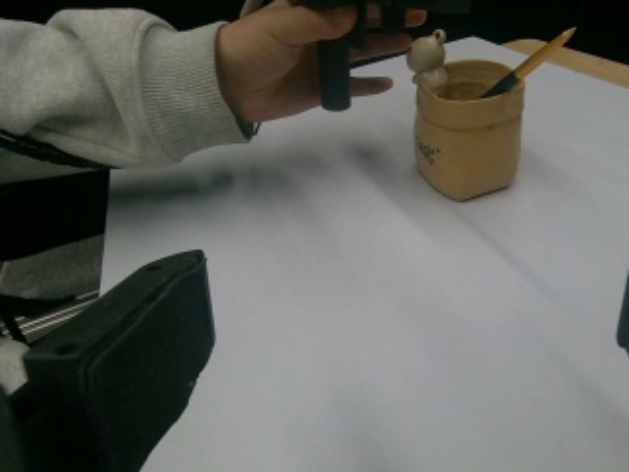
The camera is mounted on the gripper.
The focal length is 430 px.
check: width of the tan cup near (468, 126) < 4 inches? (yes/no) yes
Okay, and how long is the tan cup near (468, 126)? Answer in a sentence. Based on the photo, the length of the tan cup near (468, 126) is estimated at 4.1 inches.
Give the depth of the tan cup near (468, 126) relative to the camera. Answer in a sentence. The camera sees the tan cup near (468, 126) at a depth of 10.8 inches.
